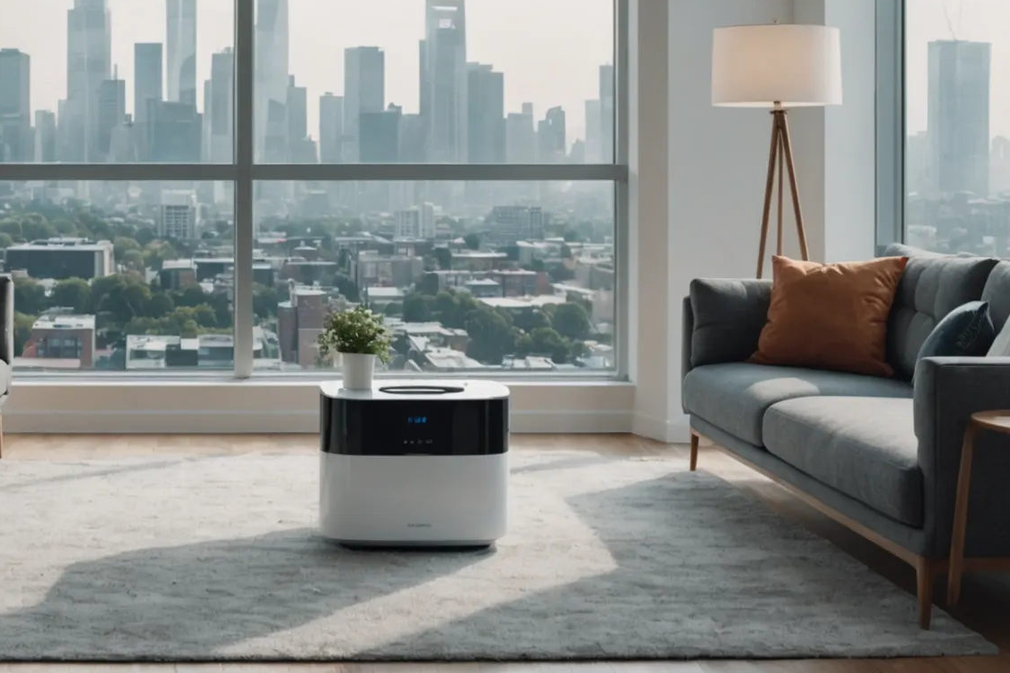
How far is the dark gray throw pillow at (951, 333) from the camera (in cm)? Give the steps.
Endpoints: (926, 336), (995, 336)
True size ≈ 19.7 cm
Size in pixels = 995 − 926 = 69 px
Focal length ≈ 1360 px
Distance = focal length × true size ÷ size in pixels = 1360 × 19.7 ÷ 69 = 388.3 cm
